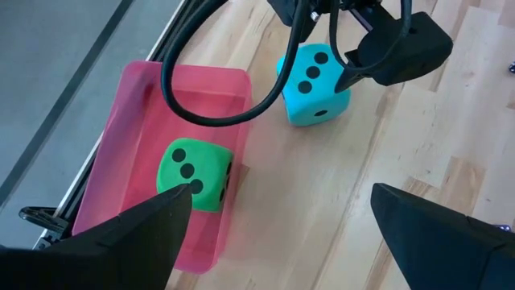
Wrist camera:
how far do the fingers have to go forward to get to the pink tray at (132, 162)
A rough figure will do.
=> 0.27 m.
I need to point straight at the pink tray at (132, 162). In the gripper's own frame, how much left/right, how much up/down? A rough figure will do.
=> It's 0.21 m left and 0.10 m down in the gripper's frame.
